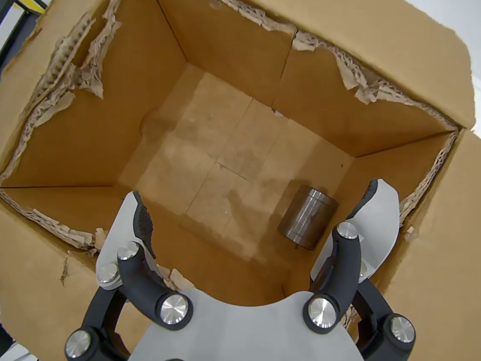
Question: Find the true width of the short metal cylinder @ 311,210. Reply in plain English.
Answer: Approximately 2.1 inches.

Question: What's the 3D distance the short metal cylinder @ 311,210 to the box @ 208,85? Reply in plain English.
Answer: They're about 9.2 inches apart.

